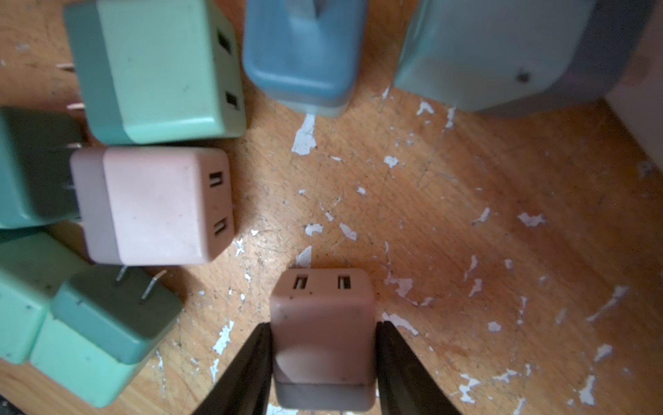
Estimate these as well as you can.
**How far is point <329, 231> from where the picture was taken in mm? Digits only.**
106

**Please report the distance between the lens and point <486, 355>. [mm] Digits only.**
112

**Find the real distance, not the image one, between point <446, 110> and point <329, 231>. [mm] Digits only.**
67

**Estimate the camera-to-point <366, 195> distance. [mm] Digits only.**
101

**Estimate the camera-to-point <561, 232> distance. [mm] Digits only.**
99

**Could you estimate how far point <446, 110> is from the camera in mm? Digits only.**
93

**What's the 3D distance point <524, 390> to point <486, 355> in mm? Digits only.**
27

